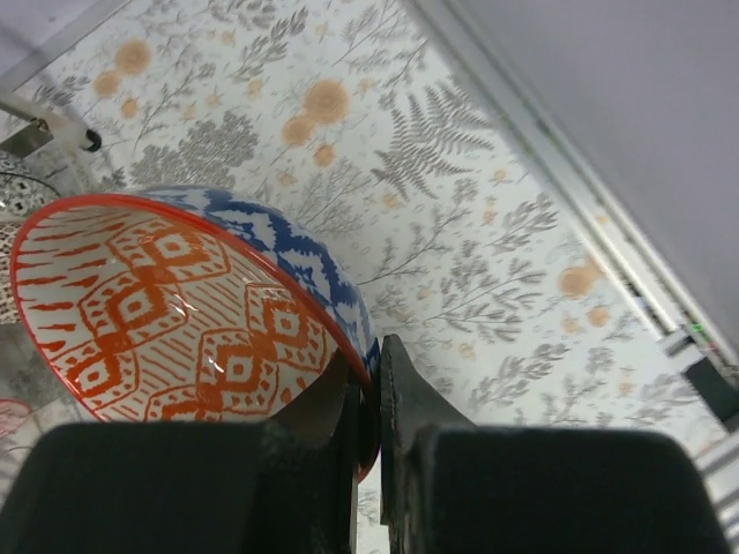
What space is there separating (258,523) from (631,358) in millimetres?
460

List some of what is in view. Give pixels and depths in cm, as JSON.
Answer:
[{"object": "tilted red-patterned bowl", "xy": [173, 312], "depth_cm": 16.9}]

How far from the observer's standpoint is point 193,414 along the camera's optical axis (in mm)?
171

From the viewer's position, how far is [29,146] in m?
0.485

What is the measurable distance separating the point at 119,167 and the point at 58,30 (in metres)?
0.178

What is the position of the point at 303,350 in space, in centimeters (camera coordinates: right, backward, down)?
(-2.6, -16.5, 2.5)

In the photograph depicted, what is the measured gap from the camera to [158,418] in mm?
167

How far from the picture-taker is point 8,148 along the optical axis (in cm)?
48.2

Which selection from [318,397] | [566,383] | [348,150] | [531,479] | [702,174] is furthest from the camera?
[348,150]

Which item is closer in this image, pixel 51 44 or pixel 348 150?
pixel 348 150

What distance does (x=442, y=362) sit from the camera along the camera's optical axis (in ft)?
1.419

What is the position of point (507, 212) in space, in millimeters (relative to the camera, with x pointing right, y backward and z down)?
(129, -435, -67)

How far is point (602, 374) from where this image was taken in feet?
1.369

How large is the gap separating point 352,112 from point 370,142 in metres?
0.036

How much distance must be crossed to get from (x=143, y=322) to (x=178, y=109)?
387mm

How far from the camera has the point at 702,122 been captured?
358 millimetres

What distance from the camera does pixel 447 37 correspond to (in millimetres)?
450

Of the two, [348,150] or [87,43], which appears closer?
[348,150]
